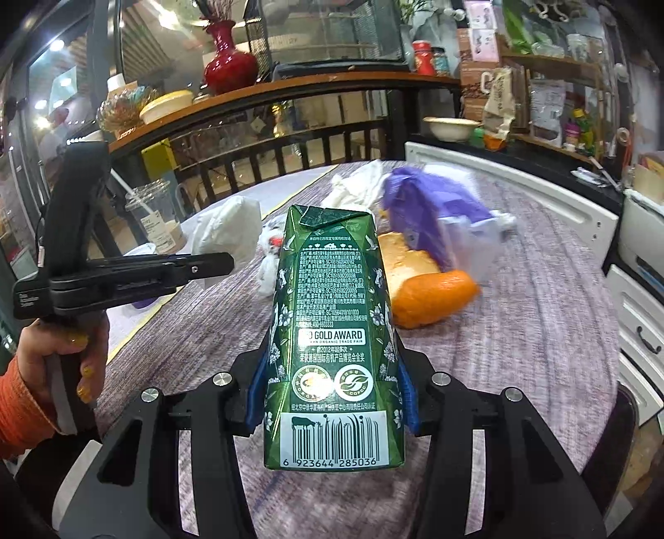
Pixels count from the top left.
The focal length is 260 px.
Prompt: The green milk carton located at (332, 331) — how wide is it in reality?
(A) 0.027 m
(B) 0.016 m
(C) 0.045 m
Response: C

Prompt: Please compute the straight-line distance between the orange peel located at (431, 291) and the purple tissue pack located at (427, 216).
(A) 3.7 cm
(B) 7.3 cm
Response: B

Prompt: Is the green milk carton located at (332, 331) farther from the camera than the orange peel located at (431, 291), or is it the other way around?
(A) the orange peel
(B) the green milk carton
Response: A

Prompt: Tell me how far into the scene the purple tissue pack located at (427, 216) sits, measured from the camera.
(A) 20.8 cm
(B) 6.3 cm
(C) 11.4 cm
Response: A

